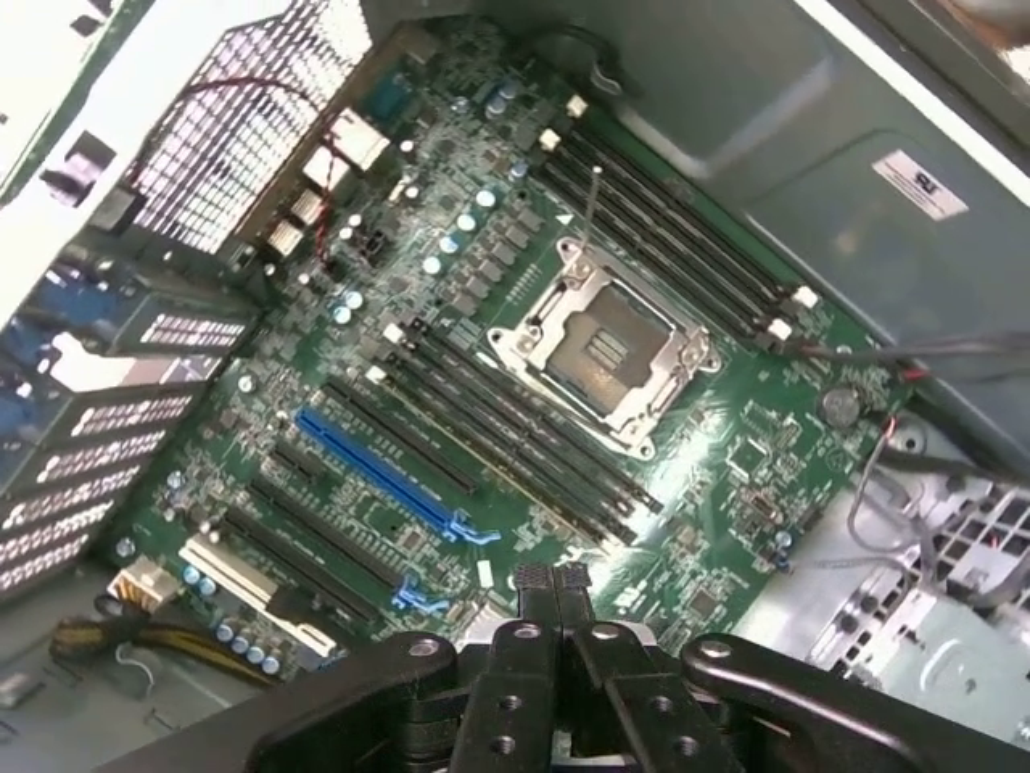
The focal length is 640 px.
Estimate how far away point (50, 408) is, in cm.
19.8
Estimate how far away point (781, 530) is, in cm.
32.9
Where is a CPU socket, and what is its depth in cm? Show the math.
Position in the image: (602, 347)
Edge pixels: (540, 298), (673, 398)
Span in the image = sqrt((673 - 540)**2 + (398 - 298)**2) = 166 px
True span ~ 8.2 cm
Distance from the camera = focal length * true span / span in the image = 640 * 8.2 / 166 = 31.6 cm
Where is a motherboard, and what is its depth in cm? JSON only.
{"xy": [512, 361], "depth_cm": 31.4}
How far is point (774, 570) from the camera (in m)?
0.332
